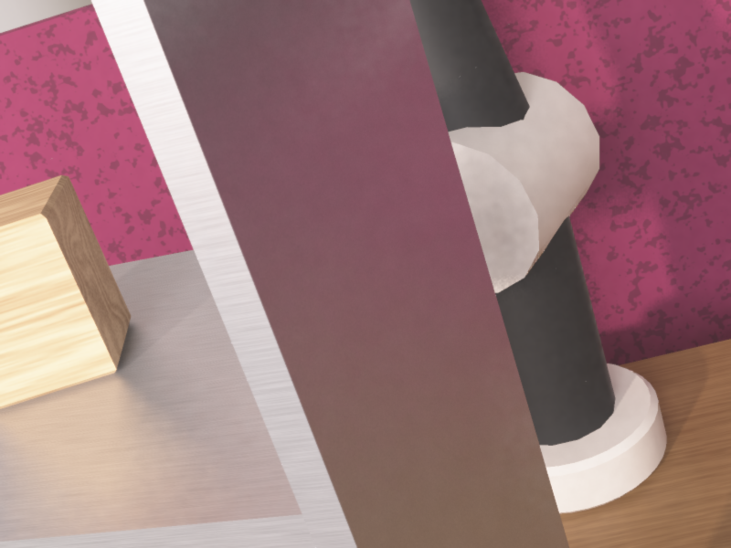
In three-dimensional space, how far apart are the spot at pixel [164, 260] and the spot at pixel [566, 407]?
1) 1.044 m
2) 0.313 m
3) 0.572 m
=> 2)
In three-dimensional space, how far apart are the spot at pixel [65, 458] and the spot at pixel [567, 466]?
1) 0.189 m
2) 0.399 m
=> 2)
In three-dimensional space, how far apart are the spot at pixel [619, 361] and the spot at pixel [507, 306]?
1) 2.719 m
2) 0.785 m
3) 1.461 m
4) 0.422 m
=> 4)
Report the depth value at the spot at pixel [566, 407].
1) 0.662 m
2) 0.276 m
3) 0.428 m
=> 1)
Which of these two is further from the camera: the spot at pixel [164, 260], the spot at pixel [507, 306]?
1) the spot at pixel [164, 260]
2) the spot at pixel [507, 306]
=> 2)
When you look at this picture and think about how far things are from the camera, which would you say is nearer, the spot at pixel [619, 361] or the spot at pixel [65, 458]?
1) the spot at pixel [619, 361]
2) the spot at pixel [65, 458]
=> 2)
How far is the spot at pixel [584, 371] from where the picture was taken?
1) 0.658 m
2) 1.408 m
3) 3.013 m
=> 1)
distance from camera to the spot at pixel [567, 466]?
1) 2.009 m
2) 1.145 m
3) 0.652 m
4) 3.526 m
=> 3)
